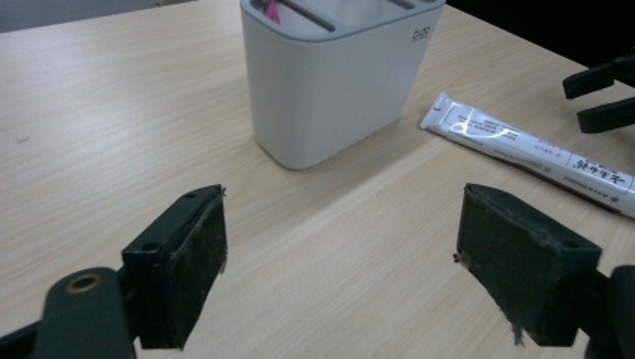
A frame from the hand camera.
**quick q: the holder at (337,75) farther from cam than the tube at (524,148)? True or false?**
false

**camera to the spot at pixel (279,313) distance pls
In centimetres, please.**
The spot at pixel (279,313) sits about 18.9 cm away.

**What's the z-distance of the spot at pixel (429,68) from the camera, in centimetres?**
40.7 cm or so.

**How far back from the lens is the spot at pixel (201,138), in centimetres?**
Somewhere near 27.9 cm.

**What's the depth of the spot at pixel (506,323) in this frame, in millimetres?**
Looks like 199 mm.

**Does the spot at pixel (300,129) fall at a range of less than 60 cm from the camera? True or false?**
true

